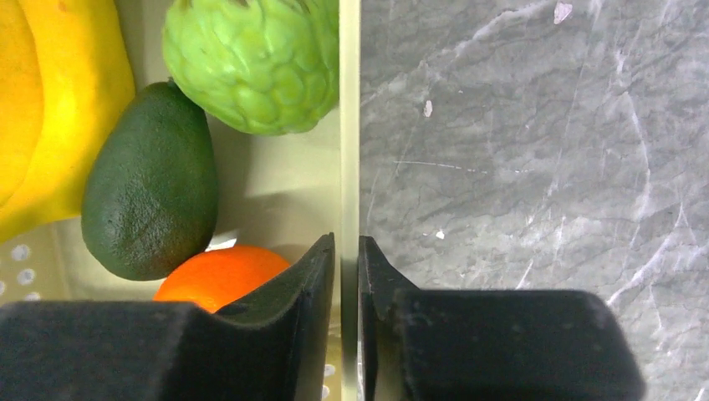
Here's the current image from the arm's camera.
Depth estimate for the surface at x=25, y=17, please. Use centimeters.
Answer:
The camera is 16.7 cm from the surface at x=25, y=17.
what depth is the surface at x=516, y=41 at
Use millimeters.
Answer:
Approximately 173 mm.
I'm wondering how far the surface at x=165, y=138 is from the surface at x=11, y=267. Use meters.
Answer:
It comes to 0.139 m.
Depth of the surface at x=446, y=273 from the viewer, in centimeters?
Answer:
Approximately 20.3 cm.
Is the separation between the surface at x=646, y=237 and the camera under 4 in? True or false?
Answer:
False
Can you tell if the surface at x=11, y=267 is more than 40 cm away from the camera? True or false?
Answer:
False
